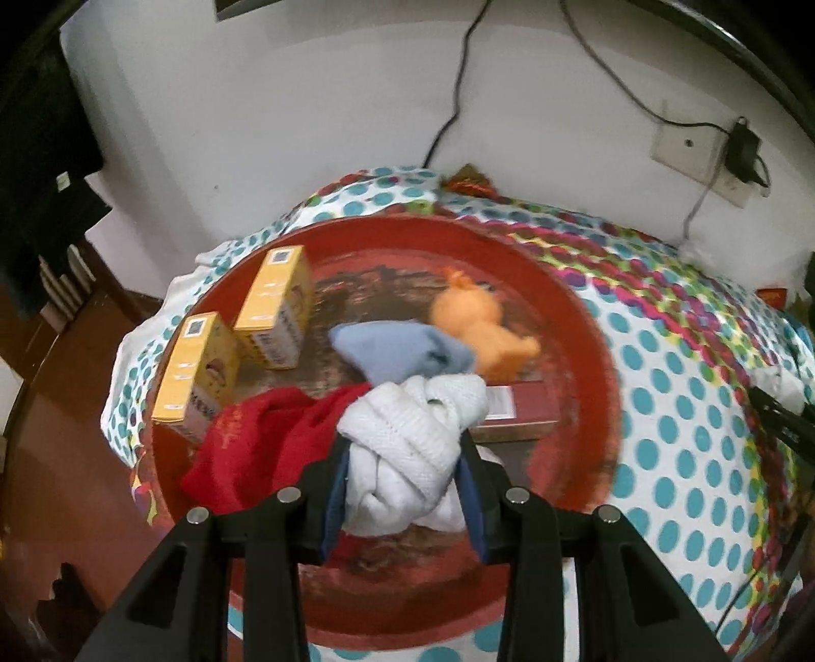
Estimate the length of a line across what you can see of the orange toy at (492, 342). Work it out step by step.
Actual size ≈ 6.9 cm
Opposite edges: (443, 291), (520, 370)
Apparent size = √((520 − 443)² + (370 − 291)²) = 110 px
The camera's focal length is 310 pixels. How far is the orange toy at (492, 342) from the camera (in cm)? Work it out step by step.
Depth = focal length × actual size ÷ apparent size = 310 × 6.9 ÷ 110 = 19.4 cm
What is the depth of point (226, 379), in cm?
20.5
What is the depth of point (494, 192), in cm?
35.6
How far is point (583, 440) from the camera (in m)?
0.168
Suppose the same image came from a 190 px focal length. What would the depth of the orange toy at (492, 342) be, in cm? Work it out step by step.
Depth = focal length × actual size ÷ apparent size = 190 × 6.9 ÷ 110 = 11.9 cm
